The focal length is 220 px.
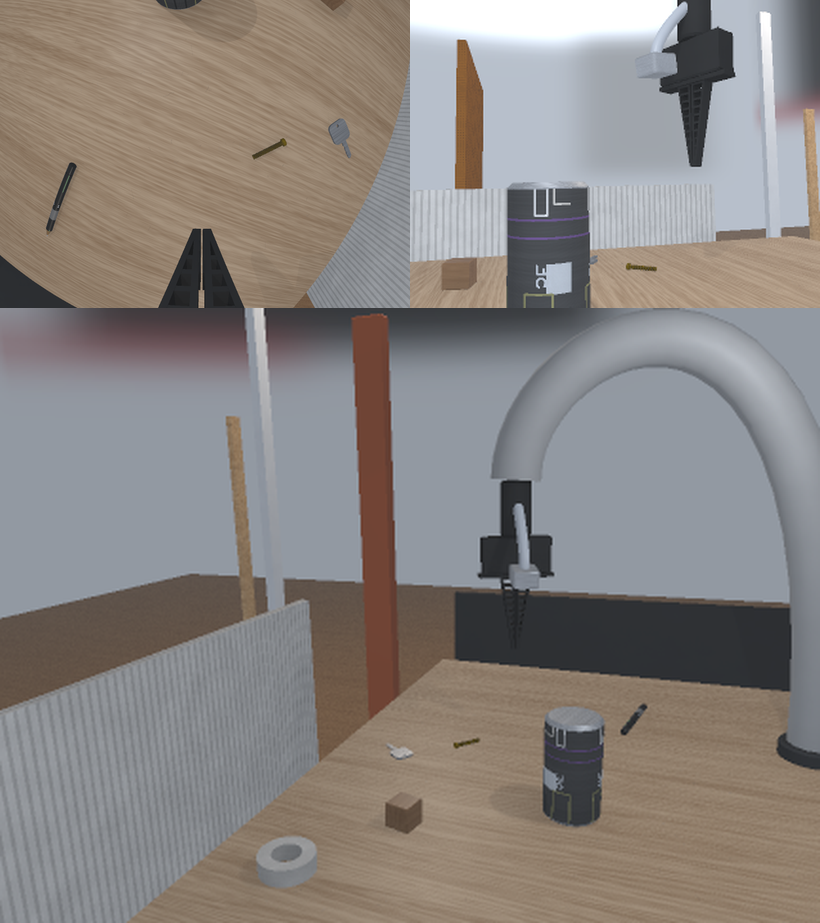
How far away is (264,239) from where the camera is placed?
0.866 ft

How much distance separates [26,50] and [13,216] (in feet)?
0.871

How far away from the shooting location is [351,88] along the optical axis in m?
0.232

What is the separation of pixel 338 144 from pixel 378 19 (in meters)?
0.213

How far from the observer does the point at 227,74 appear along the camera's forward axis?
231mm

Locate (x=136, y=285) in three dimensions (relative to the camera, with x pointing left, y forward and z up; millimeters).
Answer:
(103, 277, -196)

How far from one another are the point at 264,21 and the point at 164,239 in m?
0.294

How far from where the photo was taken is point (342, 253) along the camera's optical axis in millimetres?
580

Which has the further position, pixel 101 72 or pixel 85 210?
pixel 85 210

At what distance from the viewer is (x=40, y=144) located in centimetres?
24.2

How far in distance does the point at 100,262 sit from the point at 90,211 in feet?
0.280

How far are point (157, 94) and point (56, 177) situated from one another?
179 millimetres

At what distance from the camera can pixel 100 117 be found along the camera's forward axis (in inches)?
9.34

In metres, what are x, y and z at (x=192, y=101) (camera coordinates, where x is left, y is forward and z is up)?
(0.013, 0.235, 0.057)

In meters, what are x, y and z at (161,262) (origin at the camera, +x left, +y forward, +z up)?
(0.059, 0.269, -0.147)

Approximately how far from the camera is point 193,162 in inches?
9.71

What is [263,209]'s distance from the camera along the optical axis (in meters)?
0.257

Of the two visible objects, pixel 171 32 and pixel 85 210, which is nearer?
pixel 171 32

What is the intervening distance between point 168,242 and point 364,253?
602mm

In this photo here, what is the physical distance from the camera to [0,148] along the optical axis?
242 millimetres
